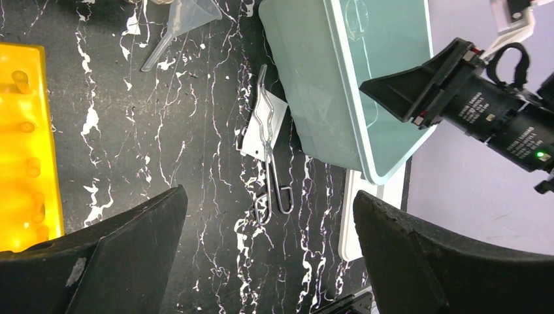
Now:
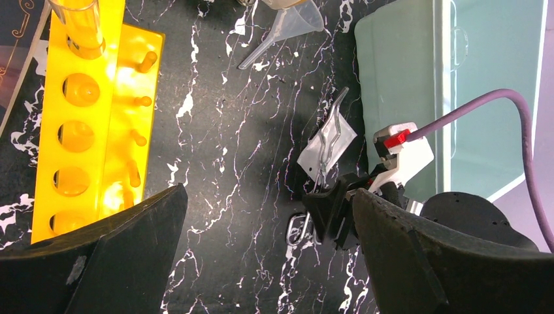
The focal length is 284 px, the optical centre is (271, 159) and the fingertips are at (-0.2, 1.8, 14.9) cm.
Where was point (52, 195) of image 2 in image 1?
out of view
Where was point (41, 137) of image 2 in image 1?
out of view
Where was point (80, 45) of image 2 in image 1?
out of view
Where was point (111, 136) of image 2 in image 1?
[3, 172]
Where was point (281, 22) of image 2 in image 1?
[179, 15]
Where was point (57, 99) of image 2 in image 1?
out of view
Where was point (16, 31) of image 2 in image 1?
out of view
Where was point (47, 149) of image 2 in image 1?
out of view
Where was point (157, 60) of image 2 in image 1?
[37, 77]
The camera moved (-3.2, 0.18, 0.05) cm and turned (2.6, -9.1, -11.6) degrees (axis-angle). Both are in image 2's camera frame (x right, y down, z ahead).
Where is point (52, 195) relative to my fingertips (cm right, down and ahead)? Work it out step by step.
Match in image 1: out of view, so can't triangulate
Depth ≈ 19.1 cm
Right of the camera ≈ -15.0 cm
Down from the camera ≈ 2.5 cm
From the fingertips = (right, down, depth) − fingertips = (-15.0, 2.5, 19.1) − (-0.2, 1.8, 14.9) = (-14.8, 0.7, 4.2) cm
Between the fingers? no
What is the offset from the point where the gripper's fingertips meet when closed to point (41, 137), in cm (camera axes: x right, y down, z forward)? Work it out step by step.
Match in image 1: out of view, so can't triangulate
Depth ≈ 18.3 cm
Right of the camera ≈ -15.1 cm
Down from the camera ≈ -1.4 cm
From the fingertips = (right, down, depth) − fingertips = (-15.1, -1.4, 18.3) − (-0.2, 1.8, 14.9) = (-14.9, -3.2, 3.4) cm
Between the fingers? no
